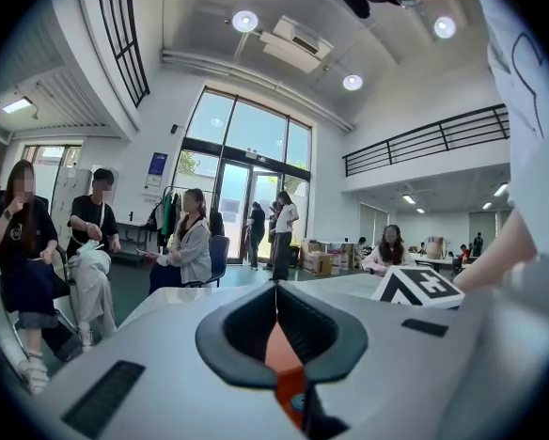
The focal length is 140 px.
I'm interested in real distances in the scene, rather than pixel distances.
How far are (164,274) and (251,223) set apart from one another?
7.350 ft

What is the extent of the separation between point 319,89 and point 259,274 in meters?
5.806

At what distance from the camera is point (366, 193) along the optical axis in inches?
196.89

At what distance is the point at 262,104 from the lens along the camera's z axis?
3359 mm

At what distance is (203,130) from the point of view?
2769 mm

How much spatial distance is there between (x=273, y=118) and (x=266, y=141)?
33.35 inches

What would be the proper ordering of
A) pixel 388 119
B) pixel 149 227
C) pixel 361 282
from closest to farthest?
pixel 361 282 < pixel 149 227 < pixel 388 119

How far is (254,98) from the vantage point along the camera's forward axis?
3131 mm

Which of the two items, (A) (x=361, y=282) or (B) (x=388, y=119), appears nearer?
(A) (x=361, y=282)

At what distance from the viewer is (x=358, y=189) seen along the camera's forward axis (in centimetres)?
387.0

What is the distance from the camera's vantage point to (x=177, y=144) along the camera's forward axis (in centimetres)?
231.3

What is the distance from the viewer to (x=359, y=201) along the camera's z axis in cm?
476.3

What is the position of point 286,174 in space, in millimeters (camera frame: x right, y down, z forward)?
(313, -1223, 3670)

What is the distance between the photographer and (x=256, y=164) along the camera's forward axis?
3299mm

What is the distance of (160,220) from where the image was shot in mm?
2090

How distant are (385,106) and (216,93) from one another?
490.7 centimetres

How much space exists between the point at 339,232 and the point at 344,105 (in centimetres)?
471.6

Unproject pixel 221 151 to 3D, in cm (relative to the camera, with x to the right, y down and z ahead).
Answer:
(-121.4, -154.9, 292.6)

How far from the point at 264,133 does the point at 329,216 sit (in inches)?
117.69

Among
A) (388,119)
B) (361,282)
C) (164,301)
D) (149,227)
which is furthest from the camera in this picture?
(388,119)

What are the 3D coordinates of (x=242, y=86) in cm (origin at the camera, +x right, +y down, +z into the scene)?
(-86.8, -350.5, 283.7)

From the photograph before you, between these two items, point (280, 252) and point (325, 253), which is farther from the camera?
point (325, 253)

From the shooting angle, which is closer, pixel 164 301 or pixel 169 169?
pixel 164 301
